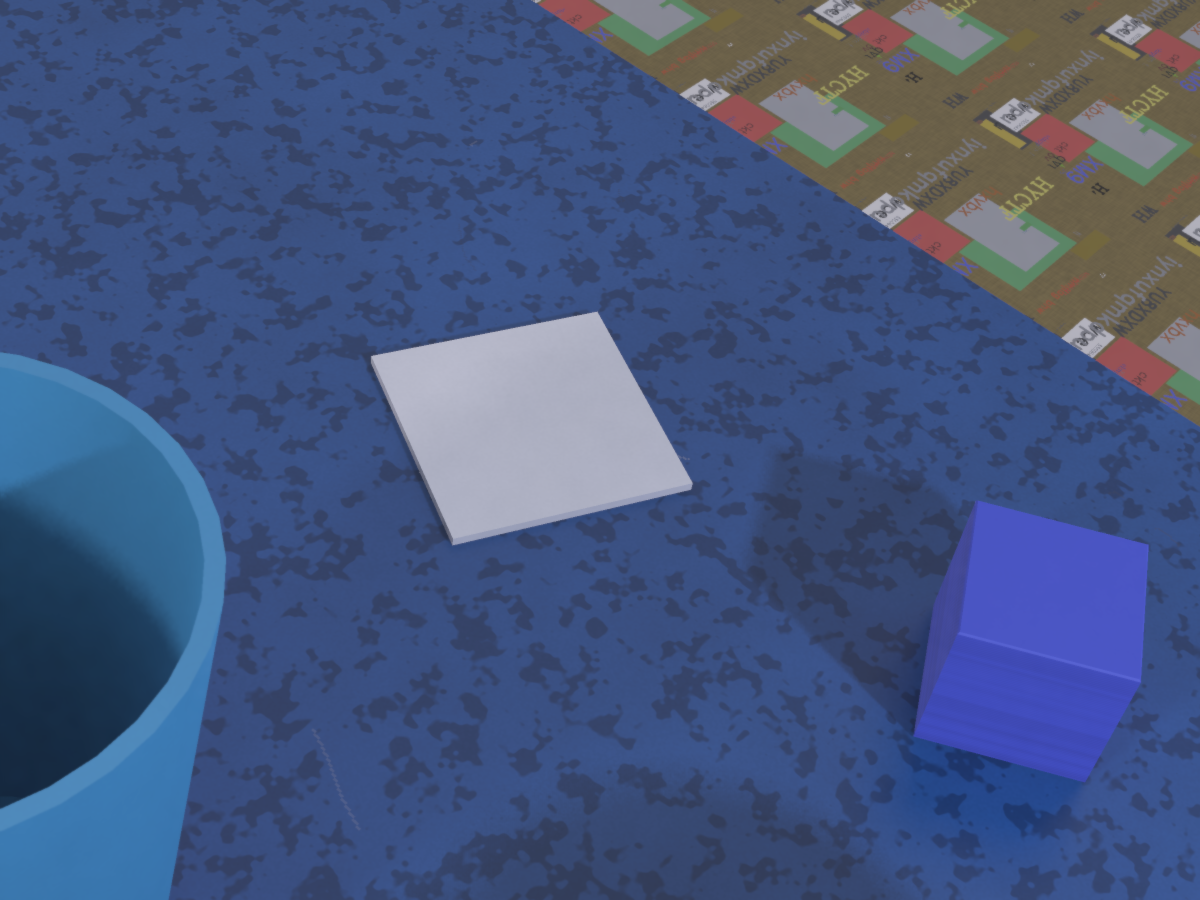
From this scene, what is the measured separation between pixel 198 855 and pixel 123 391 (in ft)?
0.391

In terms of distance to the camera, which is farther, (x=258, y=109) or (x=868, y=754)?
(x=258, y=109)

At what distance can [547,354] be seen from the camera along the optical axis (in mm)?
458

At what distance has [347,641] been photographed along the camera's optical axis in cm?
39.9

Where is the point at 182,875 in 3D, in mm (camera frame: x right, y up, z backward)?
(-76, -78, -360)

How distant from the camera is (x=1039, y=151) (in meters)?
1.799

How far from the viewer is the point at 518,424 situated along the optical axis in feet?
1.451

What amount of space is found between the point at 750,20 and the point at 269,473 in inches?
60.13

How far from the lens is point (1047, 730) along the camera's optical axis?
0.389 metres

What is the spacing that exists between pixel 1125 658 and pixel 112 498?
19.2cm

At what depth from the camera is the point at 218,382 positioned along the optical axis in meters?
0.443

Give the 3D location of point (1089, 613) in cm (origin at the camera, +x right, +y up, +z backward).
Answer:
(9.5, -3.2, -38.2)

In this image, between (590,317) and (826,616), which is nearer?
(826,616)

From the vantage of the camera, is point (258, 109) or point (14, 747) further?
point (258, 109)

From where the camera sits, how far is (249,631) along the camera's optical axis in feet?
1.306

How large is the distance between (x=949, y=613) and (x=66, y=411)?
0.182 metres

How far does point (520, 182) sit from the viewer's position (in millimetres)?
502
